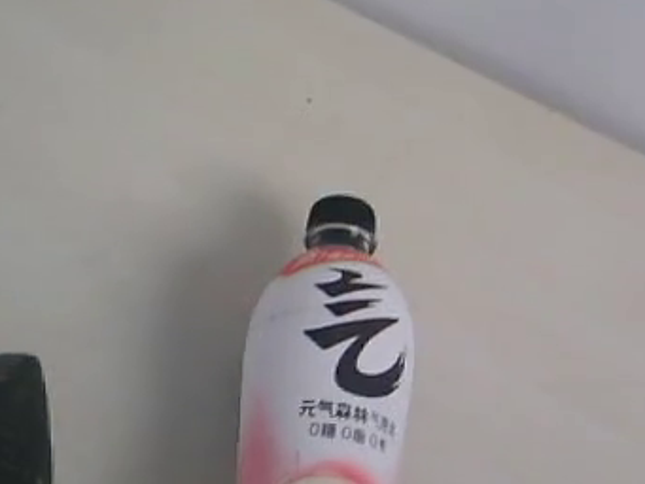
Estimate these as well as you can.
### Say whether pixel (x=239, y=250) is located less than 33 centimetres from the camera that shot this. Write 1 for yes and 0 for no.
0

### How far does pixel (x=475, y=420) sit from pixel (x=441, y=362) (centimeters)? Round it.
3

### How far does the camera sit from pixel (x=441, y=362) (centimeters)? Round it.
42

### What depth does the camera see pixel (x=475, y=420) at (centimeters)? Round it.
41

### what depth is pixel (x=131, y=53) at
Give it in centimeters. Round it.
50

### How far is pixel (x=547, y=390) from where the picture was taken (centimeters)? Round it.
42

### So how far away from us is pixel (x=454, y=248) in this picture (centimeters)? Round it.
46

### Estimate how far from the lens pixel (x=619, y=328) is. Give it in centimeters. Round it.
44

